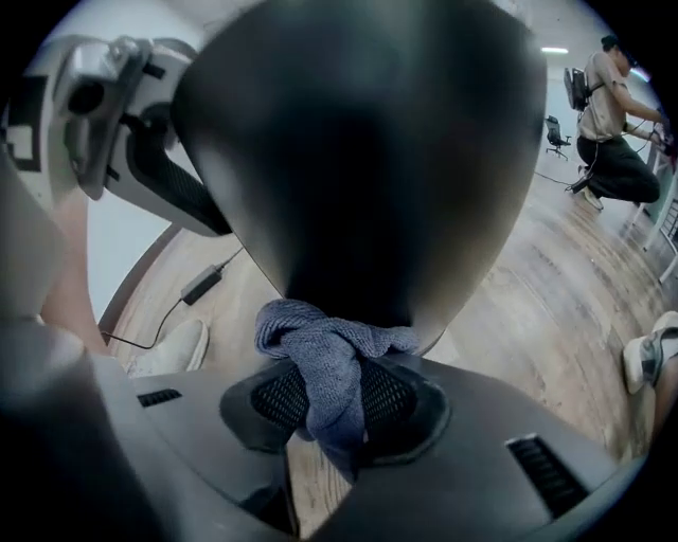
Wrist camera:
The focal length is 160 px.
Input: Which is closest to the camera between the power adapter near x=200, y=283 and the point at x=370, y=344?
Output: the point at x=370, y=344
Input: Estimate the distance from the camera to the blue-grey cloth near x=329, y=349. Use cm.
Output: about 7.3 centimetres
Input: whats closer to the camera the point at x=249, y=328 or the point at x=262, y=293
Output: the point at x=249, y=328
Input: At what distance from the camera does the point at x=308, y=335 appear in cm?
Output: about 7.4 centimetres
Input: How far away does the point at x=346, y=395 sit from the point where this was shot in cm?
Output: about 7.5 centimetres
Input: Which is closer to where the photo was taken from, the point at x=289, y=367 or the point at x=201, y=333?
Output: the point at x=289, y=367
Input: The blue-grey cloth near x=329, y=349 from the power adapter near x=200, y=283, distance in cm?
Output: about 42.0 centimetres
